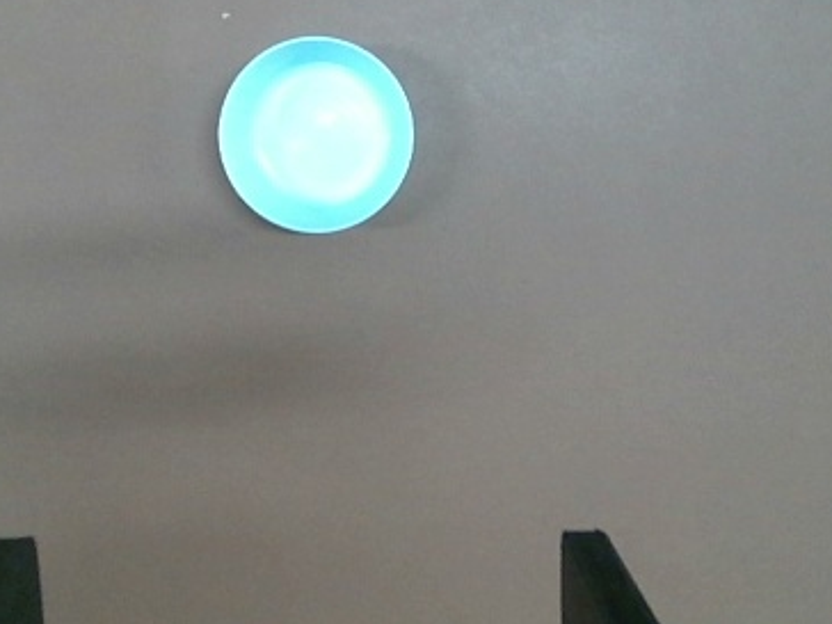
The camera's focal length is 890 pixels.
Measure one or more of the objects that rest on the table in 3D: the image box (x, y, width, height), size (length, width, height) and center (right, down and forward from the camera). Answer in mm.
1. light blue bowl: [219, 37, 195, 196], [122, 121, 17], [-63, -114, 565] mm

